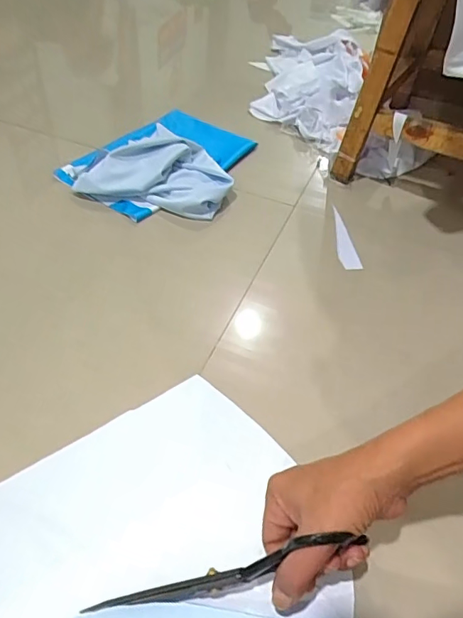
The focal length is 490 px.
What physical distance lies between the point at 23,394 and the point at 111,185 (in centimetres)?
33.7

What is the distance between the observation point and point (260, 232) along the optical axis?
726 millimetres

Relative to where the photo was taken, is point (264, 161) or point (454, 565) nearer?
point (454, 565)

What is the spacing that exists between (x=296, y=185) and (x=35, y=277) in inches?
16.51

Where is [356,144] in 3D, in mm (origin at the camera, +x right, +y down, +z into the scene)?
(195, -258, 771)

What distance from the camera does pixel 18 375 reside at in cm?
52.3

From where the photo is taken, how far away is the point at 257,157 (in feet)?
2.742

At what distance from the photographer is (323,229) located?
0.725 m

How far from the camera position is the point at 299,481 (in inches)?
15.49

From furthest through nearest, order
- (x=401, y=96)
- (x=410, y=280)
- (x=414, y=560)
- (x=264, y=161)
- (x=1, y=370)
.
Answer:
(x=401, y=96) → (x=264, y=161) → (x=410, y=280) → (x=1, y=370) → (x=414, y=560)

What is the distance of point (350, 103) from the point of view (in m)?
0.882

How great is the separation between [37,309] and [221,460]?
10.79 inches

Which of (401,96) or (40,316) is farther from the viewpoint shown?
(401,96)

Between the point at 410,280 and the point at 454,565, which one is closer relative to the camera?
the point at 454,565

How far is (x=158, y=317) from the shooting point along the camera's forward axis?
0.626m

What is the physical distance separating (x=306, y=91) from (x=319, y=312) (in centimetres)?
52.1

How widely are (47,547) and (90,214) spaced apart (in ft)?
1.473

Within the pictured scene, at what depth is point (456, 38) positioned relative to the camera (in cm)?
51.3

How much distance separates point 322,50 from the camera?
1.082m

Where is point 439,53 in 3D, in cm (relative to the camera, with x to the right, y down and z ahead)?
(37.4, -46.0, 88.6)

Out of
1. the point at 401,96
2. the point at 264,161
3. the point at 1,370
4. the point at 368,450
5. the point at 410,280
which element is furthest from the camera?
the point at 401,96

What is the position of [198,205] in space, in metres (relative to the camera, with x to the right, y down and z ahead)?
(-0.047, -0.147, 0.702)

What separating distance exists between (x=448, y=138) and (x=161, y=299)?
18.24 inches
